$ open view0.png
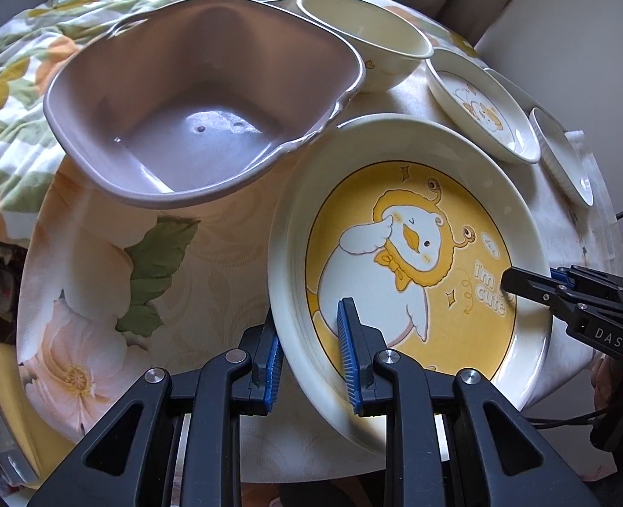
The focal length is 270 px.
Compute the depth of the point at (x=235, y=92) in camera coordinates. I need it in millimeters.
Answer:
168 mm
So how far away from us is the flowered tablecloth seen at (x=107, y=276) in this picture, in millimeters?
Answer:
115 mm
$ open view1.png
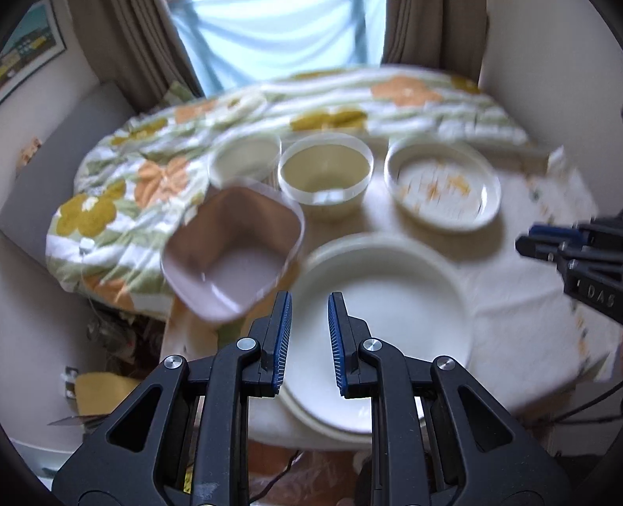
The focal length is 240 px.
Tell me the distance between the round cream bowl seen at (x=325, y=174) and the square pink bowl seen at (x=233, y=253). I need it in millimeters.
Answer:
169 mm
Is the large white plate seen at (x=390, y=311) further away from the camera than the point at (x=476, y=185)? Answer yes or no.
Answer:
no
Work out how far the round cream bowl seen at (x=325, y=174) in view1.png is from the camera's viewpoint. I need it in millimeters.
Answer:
329 mm
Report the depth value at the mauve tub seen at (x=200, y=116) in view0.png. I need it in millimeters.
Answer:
156 mm
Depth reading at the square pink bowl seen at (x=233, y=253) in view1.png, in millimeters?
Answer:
314 mm
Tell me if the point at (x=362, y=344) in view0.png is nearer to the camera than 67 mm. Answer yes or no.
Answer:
no
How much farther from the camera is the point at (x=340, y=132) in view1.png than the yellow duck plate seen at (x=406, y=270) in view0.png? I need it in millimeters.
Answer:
559 mm
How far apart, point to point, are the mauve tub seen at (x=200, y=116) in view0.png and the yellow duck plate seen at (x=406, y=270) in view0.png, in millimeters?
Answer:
168 mm
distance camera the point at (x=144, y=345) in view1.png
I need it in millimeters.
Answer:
973 mm
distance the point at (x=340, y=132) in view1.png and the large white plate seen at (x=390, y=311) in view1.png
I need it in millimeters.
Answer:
650 mm
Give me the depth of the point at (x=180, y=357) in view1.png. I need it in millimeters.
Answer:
70 mm
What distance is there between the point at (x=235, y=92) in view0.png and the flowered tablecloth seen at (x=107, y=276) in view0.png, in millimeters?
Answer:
151 mm
